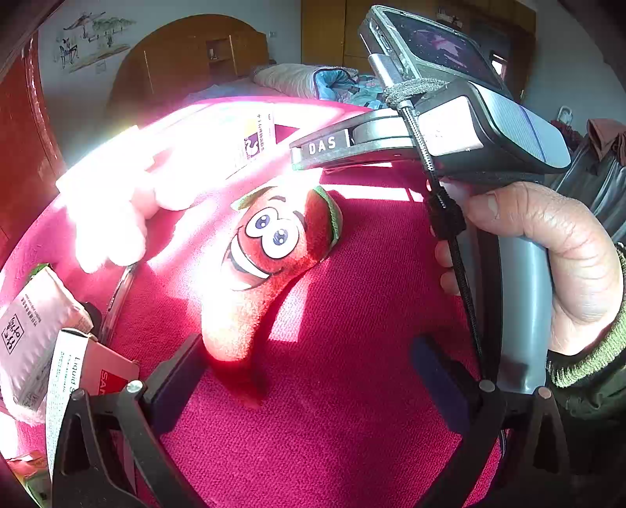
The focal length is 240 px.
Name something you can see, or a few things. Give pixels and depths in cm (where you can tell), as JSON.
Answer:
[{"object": "red cloth", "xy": [352, 390], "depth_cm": 9.6}, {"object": "red watermelon-slice plush toy", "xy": [270, 258], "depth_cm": 10.1}, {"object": "white plush toy", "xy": [114, 219], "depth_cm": 11.3}, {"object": "white packet", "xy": [35, 332]}, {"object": "red-and-white box", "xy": [86, 375]}]

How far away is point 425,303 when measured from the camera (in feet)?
0.403

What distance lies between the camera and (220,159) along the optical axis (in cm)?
17.7

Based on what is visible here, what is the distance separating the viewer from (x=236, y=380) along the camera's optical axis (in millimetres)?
98

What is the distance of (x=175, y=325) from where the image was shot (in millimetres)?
114

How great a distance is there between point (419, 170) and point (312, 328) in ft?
0.619

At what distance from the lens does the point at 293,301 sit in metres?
0.125

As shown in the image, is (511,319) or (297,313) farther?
(297,313)

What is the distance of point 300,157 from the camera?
134 mm

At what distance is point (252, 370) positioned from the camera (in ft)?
0.334

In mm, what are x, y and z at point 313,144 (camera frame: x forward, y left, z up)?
(124, -2, 67)

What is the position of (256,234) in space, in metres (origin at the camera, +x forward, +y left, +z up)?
(0.102, 0.023, 0.013)

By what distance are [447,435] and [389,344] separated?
5.8 centimetres

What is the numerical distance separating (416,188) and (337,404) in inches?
7.04

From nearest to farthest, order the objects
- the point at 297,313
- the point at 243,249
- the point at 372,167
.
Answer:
1. the point at 243,249
2. the point at 297,313
3. the point at 372,167

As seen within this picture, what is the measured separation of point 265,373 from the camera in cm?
10.1

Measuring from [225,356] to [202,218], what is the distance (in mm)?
111

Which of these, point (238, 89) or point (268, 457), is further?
point (238, 89)
